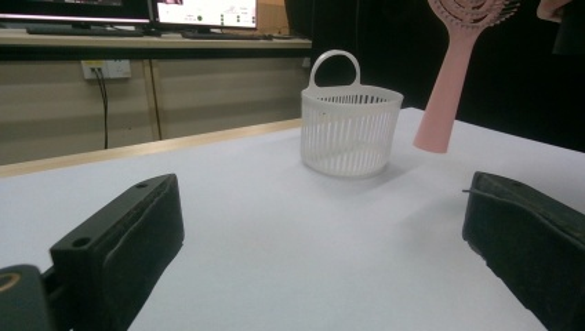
Question: Which way, left or right, should the brush at x=465, y=15 be dragged across the image to reach the wall socket plate at x=115, y=68?
[A] left
[B] right
Answer: [A] left

Question: Getting the white basket at x=349, y=113 to the brush at x=465, y=15 means moving it which way on screen, right or left?
[A] left
[B] right
Answer: [B] right

Question: Quick check: is the white basket at x=349, y=113 narrow enough for fingers that open to 9 cm?
[A] Yes
[B] No
Answer: [B] No

